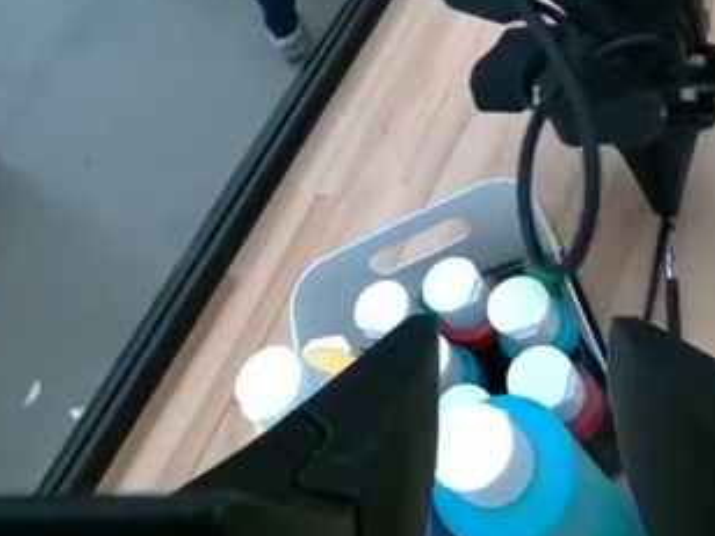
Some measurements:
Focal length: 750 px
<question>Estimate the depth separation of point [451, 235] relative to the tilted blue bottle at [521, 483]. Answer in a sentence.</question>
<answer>How much farther point [451, 235] is than the tilted blue bottle at [521, 483] from the camera: 21.1 centimetres.</answer>
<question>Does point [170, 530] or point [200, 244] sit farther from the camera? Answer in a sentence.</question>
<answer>Of point [170, 530] and point [200, 244], the one with the larger depth is point [200, 244].</answer>
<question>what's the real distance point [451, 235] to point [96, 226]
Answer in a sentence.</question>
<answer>Point [96, 226] lies at a distance from point [451, 235] of about 188.6 centimetres.</answer>
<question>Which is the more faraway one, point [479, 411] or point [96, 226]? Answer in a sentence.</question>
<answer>Comparing point [479, 411] with point [96, 226], the object at greater depth is point [96, 226].</answer>
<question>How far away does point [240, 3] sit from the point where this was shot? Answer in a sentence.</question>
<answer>The camera depth at point [240, 3] is 240.5 centimetres.</answer>
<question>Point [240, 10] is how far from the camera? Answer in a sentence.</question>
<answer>Relative to the camera, point [240, 10] sits at a depth of 238.1 centimetres.</answer>
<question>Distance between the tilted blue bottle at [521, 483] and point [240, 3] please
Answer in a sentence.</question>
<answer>distance from the tilted blue bottle at [521, 483] to point [240, 3] is roughly 239.8 centimetres</answer>
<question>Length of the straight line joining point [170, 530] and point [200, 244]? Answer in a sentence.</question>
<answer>The estimated distance from point [200, 244] to point [170, 530] is 52.6 centimetres.</answer>
